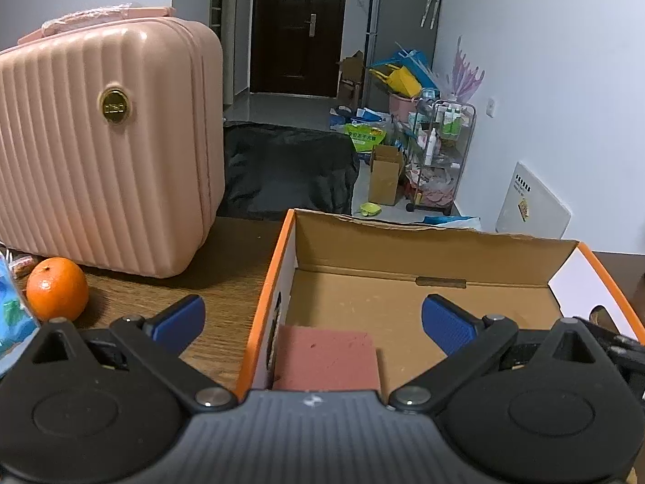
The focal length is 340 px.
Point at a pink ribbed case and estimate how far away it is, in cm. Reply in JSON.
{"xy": [127, 196], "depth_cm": 24.6}
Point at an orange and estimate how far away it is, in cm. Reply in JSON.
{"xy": [56, 290], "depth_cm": 22.3}
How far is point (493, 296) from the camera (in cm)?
32.3
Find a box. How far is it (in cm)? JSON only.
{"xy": [385, 167], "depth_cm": 193.2}
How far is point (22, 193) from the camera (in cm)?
24.7
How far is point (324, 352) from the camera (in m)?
0.22
